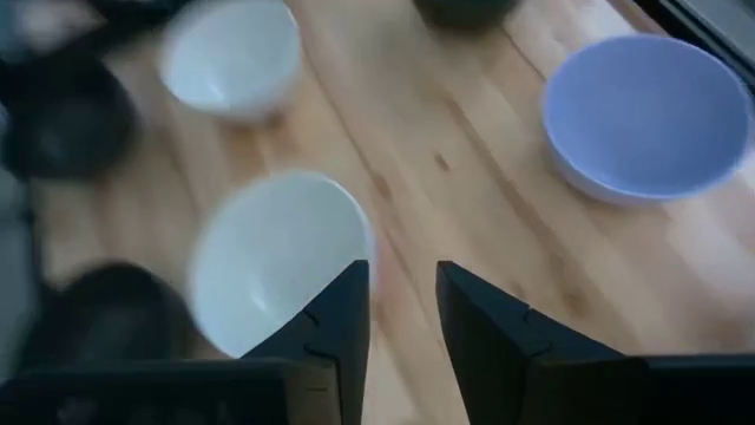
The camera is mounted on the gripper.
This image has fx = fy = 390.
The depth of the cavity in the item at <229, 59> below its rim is 67 mm.
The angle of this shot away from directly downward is 22°.
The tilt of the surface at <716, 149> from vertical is 26°.
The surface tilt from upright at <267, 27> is 32°.
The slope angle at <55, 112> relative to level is 50°.
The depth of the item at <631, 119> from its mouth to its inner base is 64 mm.
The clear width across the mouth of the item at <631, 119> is 141 mm.
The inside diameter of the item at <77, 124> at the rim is 128 mm.
